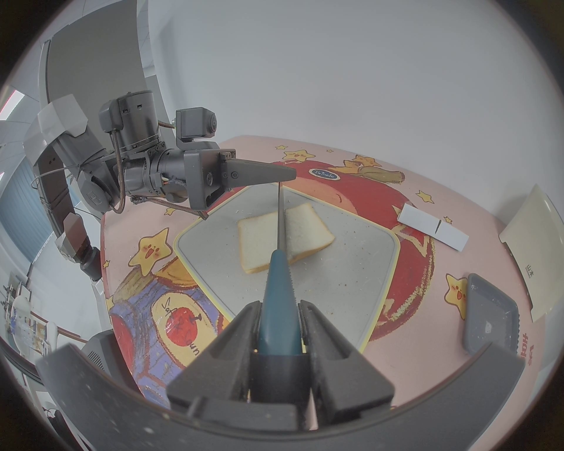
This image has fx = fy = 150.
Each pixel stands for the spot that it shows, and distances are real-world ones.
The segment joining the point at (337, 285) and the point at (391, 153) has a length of 37.7 centimeters.
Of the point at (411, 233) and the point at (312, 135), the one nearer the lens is the point at (411, 233).
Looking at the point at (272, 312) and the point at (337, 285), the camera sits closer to the point at (272, 312).
